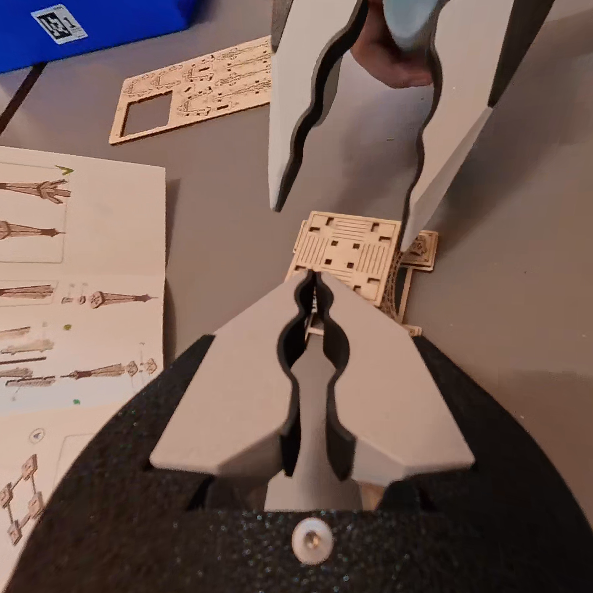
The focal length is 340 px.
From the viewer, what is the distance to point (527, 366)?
6.03 inches

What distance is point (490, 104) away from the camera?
130 millimetres

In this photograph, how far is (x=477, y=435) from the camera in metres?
0.067

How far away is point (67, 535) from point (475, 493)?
0.223 ft

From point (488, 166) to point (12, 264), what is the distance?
29.4 cm

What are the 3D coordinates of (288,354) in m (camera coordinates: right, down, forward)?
(-0.002, 0.018, 0.100)

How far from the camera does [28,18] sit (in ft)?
1.227

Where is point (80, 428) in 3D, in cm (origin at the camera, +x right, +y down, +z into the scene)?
(-11.8, 7.3, 19.1)

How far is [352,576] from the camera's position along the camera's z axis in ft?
0.146

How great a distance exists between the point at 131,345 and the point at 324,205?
146mm

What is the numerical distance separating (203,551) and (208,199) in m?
0.240

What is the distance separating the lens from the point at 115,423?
73mm

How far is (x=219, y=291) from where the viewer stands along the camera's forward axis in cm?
21.9

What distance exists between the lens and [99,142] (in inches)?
12.75

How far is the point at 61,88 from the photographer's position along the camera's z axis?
38.5 cm

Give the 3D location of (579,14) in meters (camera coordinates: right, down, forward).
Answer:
(0.202, -0.200, 0.239)

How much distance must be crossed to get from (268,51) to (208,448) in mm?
349
